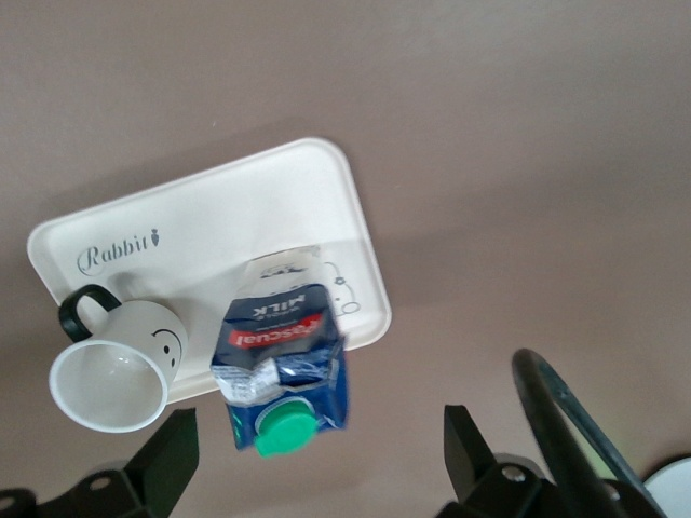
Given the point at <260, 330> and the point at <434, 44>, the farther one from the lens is the point at <434, 44>.
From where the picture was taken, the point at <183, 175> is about 375 millimetres away.
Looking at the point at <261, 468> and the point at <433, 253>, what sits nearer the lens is the point at <433, 253>.
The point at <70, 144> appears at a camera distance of 359 millimetres.
